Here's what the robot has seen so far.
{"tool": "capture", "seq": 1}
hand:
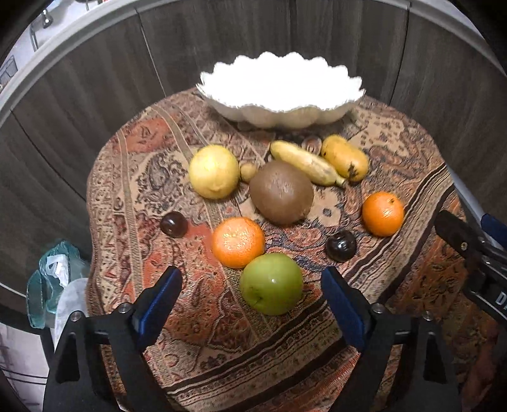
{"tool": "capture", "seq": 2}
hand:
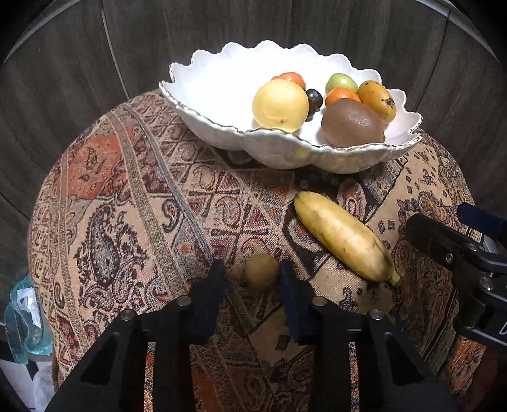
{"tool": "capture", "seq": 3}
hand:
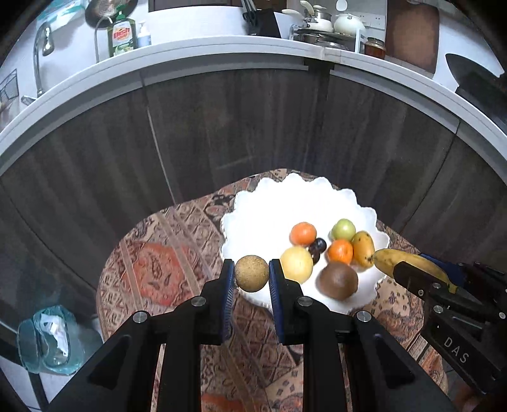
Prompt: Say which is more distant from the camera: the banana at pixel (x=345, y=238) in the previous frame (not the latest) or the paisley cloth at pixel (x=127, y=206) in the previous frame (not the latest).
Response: the paisley cloth

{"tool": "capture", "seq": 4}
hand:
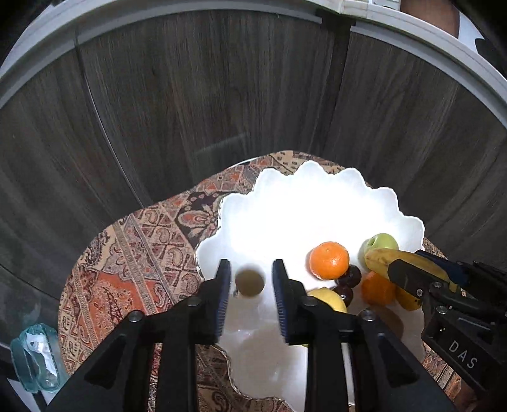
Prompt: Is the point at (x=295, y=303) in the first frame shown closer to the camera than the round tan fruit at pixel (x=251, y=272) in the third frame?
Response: no

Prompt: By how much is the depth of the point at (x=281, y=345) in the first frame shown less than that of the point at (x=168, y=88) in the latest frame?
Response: 7.0 cm

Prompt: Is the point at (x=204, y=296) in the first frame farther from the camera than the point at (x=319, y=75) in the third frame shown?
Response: no

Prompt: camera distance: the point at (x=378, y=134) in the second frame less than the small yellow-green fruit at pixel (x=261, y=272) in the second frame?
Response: no

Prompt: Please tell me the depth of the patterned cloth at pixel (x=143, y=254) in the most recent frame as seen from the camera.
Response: ~23.0 cm

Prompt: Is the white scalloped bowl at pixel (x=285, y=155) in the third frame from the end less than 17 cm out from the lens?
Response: yes

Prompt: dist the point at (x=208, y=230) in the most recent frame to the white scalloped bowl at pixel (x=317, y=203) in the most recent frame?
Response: ~14.9 cm

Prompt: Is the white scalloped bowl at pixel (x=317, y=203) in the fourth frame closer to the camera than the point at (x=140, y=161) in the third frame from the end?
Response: no

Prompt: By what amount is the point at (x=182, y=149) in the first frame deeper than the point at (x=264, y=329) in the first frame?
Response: ~12.6 cm

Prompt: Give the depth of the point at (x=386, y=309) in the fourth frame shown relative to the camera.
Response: ~15.5 cm

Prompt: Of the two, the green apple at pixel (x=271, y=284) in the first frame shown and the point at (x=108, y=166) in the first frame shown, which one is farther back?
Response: the point at (x=108, y=166) in the first frame shown

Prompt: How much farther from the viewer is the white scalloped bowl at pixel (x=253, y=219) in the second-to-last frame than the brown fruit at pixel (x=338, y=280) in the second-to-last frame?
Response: ~10.5 cm

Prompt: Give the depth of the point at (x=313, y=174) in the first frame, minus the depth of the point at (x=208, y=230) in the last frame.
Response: -5.0 cm

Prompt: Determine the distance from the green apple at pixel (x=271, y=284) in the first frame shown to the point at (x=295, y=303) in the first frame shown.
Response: ~2.8 cm

